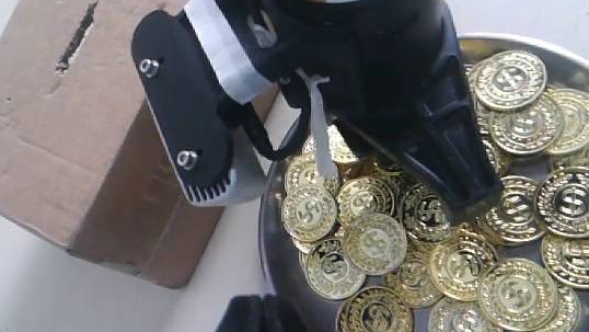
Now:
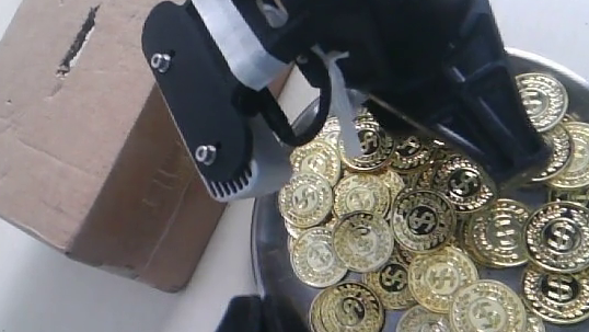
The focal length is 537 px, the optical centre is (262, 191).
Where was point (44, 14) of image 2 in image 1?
[42, 11]
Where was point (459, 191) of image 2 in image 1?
hidden
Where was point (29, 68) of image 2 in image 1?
[28, 65]
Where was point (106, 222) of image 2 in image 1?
[107, 219]
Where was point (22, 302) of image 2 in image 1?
[24, 301]
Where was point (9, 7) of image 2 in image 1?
[8, 5]
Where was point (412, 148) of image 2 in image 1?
hidden
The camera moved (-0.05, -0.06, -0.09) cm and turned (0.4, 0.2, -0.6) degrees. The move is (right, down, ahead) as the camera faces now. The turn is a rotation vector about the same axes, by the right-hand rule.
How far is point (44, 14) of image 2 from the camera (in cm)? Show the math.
In image 1: (42, 11)
Lens distortion: small
With the camera's turn undone = (42, 11) rotated by (-0.4, -0.2, 0.6) degrees = (42, 13)
Shift in x = 42 - 44 = -2 px, too small to triangulate
Estimated depth ≈ 32.4 cm
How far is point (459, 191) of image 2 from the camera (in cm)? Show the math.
In image 1: hidden, so can't triangulate
Estimated depth ≈ 28.8 cm
